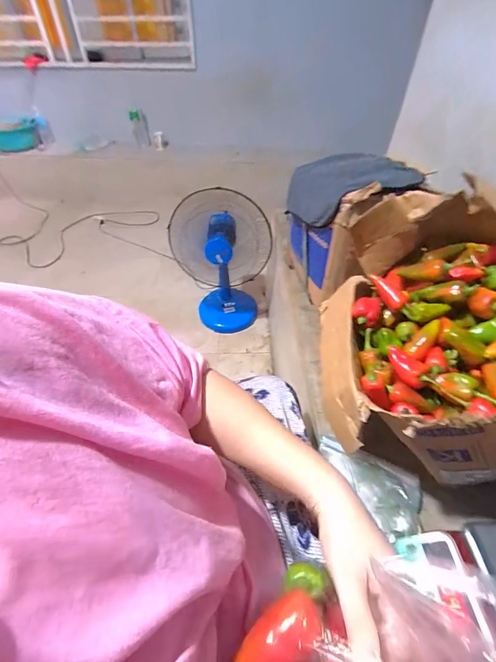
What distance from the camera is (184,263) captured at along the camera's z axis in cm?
135.9

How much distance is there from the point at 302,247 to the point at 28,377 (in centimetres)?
79.9

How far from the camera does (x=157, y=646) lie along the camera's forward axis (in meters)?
0.171

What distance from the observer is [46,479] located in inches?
6.73

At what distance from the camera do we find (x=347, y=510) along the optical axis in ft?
0.901

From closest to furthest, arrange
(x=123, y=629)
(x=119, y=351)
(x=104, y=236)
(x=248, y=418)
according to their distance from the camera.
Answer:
(x=123, y=629) → (x=119, y=351) → (x=248, y=418) → (x=104, y=236)

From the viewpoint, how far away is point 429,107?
38.85 inches

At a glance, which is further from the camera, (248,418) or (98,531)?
(248,418)

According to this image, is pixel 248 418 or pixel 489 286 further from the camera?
pixel 489 286

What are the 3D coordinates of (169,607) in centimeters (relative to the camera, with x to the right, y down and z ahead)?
(-4.5, 15.9, 17.7)

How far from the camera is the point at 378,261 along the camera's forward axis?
0.588m

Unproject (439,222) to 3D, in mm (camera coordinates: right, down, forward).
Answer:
(395, -224, 633)

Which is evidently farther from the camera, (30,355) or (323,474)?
(323,474)

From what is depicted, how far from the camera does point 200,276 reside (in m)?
1.377

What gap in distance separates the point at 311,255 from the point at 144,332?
609 mm

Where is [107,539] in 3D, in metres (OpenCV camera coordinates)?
(-0.082, 0.121, 0.178)

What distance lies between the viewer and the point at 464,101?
912mm

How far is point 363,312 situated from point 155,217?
2.388 m

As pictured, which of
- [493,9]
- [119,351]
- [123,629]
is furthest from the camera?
[493,9]

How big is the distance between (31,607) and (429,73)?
4.360 ft

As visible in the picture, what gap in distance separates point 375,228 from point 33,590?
0.604 meters

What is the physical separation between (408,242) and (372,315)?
0.159m

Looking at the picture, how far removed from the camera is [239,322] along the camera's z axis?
1.504 meters
